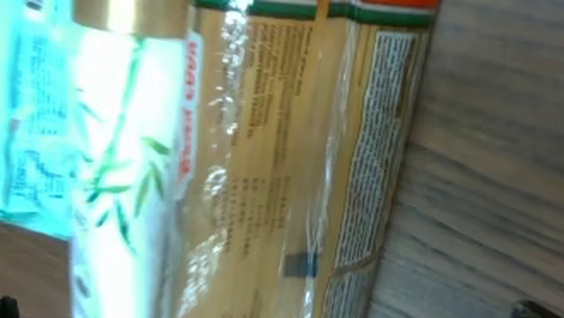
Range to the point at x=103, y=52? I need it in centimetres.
17.1
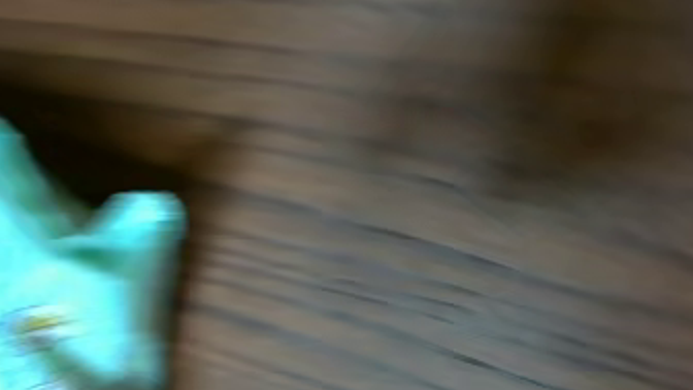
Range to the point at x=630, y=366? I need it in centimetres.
12.4
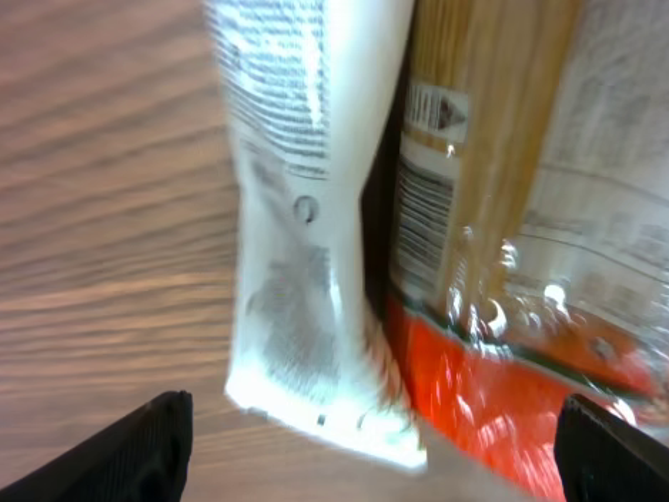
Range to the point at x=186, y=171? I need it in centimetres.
15.1
